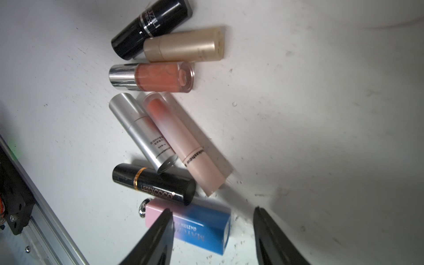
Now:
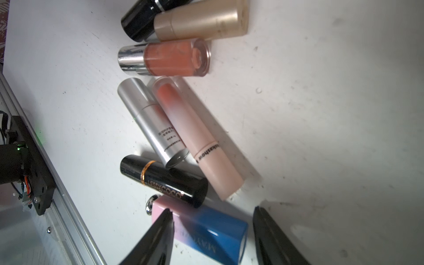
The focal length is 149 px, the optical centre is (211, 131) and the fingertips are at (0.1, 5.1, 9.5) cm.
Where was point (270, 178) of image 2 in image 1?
[246, 175]
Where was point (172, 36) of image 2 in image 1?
[160, 58]
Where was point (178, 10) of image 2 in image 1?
[165, 37]
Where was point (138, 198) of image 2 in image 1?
[129, 204]
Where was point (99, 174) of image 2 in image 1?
[87, 185]
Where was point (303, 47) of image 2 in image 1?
[266, 71]
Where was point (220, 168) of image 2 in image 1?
[206, 170]
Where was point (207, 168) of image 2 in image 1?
[195, 170]
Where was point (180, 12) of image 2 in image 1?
[167, 39]
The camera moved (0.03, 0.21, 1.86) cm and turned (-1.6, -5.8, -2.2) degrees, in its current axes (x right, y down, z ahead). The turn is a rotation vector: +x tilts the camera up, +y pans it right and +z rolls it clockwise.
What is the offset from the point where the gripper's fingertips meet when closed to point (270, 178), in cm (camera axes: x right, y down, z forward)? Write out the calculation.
In image 1: (246, 175)
Lens distortion: small
Without the rotation = (246, 175) rotated by (1.6, 5.8, 2.2) degrees = (260, 173)
Shift in x = 260 - 270 = -10 px
Pixels from centre = 260 - 211 = 49 px
Depth = (focal length × move right - pixels from centre × move ahead) / shift = (149 × 0.03 - 49 × 1.86) / (-10) = (4.47 - 91.14) / (-10) = -86.67 / (-10) = 8.7 cm
Right of the camera = (x - centre x) × depth / focal length = (270 - 211) × 8.7 / 149 = 3.4 cm
Down from the camera = (y - centre y) × depth / focal length = (178 - 131) × 8.7 / 149 = 2.7 cm
Offset = (right, down, depth) - fingertips = (3.4, 2.7, 8.7) - (0.1, 5.1, 9.5) = (3.3, -2.4, -0.8) cm
Between the fingers? no
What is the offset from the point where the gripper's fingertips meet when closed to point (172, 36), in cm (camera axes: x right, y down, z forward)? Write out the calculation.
In image 1: (160, 58)
Lens distortion: small
Without the rotation = (160, 58) rotated by (1.6, 5.8, 2.2) degrees = (179, 53)
Shift in y = 53 - 36 = 17 px
Pixels from centre = 53 - 131 = -78 px
Depth = (focal length × move down - pixels from centre × move ahead) / shift = (149 × 0.21 - (-78) × 1.86) / 17 = (31.29 - (-145.08)) / 17 = 176.37 / 17 = 10.4 cm
Right of the camera ≈ -2.7 cm
Down from the camera ≈ -6.2 cm
Offset = (right, down, depth) - fingertips = (-2.7, -6.2, 10.4) - (0.1, 5.1, 9.5) = (-2.8, -11.3, 0.9) cm
Between the fingers? no
